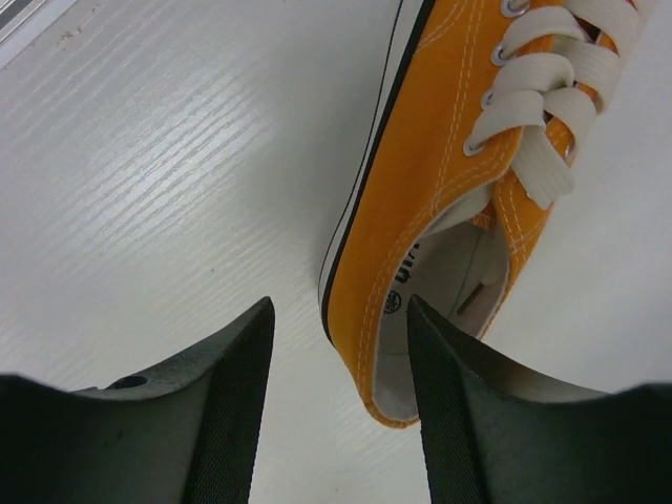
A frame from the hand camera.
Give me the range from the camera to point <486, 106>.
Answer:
The estimated depth of point <486, 106> from the camera is 12.6 cm.
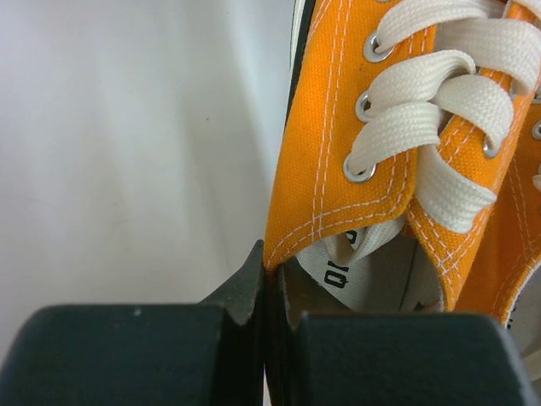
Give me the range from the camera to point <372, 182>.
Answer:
The estimated depth of point <372, 182> from the camera is 9.6 cm.
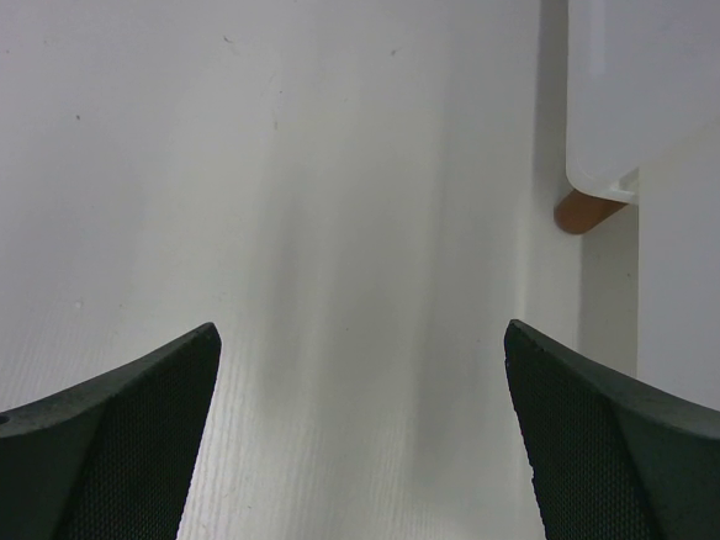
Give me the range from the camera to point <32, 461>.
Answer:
The estimated depth of point <32, 461> from the camera is 6.7 cm.
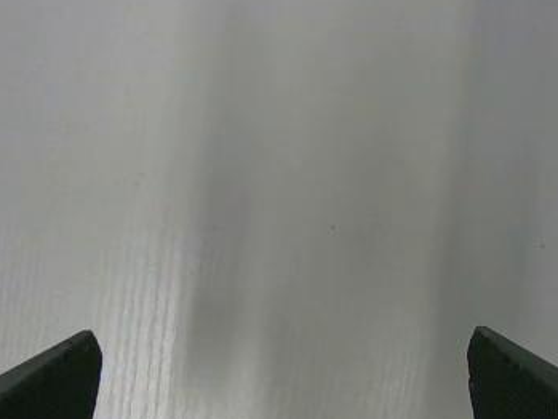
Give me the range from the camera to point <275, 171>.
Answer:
The estimated depth of point <275, 171> from the camera is 28.4 cm.
